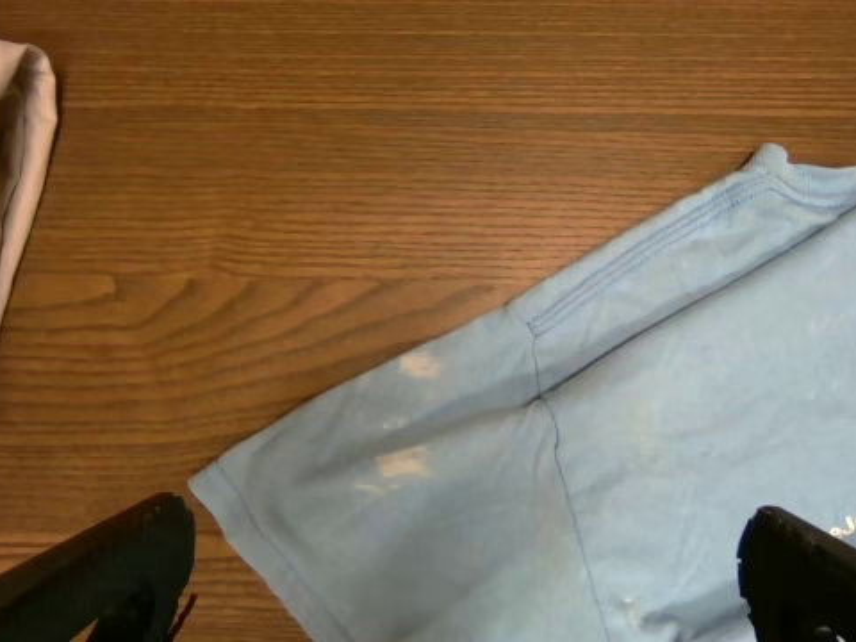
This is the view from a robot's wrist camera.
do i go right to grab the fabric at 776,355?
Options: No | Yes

Yes

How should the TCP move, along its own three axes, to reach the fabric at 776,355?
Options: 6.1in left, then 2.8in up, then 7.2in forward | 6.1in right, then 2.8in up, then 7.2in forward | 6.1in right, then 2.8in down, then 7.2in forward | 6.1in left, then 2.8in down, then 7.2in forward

6.1in right, then 2.8in down, then 7.2in forward

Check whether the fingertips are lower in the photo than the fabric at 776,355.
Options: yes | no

yes

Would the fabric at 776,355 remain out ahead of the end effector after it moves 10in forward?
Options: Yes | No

No

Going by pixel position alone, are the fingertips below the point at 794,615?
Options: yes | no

no

